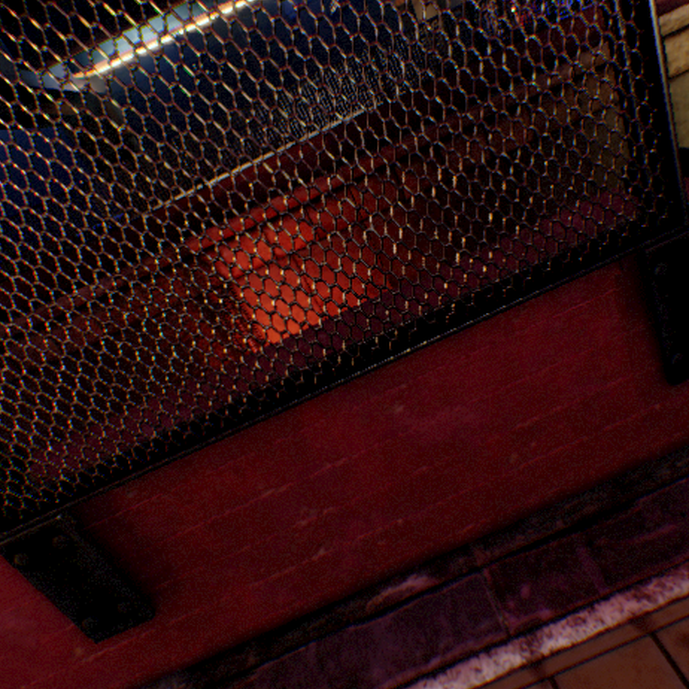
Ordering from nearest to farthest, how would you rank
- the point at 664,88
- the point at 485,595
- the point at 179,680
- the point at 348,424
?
the point at 664,88
the point at 348,424
the point at 485,595
the point at 179,680

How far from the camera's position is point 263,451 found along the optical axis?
5.70ft

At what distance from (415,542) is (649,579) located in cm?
82

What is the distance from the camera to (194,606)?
6.68 feet

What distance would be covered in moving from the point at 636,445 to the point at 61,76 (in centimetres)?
2893

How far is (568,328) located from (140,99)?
1818 inches

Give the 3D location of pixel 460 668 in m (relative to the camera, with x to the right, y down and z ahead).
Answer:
(0.40, 1.09, 1.74)

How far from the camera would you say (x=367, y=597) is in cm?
205

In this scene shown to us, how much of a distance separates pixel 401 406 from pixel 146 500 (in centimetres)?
96

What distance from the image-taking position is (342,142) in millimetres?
1127

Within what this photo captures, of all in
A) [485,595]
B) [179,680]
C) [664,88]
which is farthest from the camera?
[179,680]

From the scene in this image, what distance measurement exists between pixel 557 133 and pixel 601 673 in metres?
12.6

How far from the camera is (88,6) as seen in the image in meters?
18.5

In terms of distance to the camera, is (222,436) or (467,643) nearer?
(222,436)

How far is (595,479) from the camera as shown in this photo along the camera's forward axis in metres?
1.98

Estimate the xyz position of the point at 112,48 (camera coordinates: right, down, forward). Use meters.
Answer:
(-11.93, -15.35, 23.62)

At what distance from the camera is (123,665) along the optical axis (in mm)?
2141

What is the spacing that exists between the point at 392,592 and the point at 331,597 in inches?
10.4

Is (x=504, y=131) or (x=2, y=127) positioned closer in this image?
(x=504, y=131)

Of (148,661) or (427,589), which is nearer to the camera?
(427,589)

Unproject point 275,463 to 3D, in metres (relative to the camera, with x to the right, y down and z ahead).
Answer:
(-0.24, 0.41, 1.77)

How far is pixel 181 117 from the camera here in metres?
39.1

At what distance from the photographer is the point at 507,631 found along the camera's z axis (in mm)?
1753
